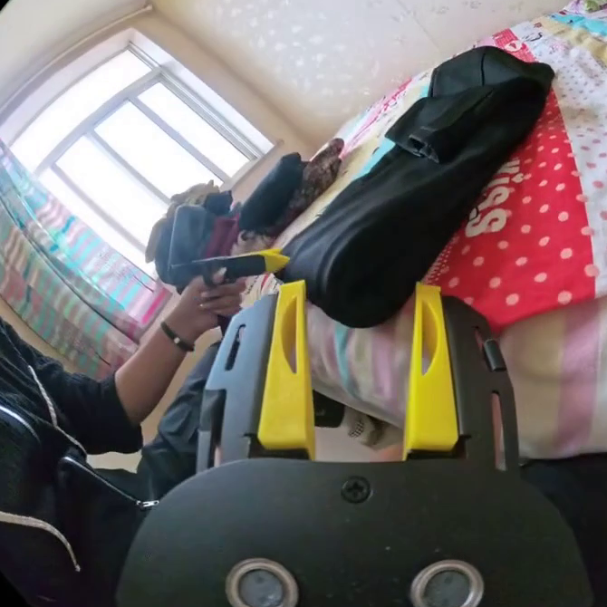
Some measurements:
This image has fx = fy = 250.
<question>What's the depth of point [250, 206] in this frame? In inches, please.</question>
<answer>32.4 inches</answer>
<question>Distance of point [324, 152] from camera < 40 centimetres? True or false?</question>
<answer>False</answer>
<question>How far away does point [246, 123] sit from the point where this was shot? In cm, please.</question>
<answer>199.6 centimetres</answer>
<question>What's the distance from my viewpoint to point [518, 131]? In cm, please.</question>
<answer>16.9 centimetres</answer>
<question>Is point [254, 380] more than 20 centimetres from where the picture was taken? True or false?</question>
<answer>False</answer>
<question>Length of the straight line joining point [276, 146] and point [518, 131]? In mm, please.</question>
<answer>2310 millimetres</answer>
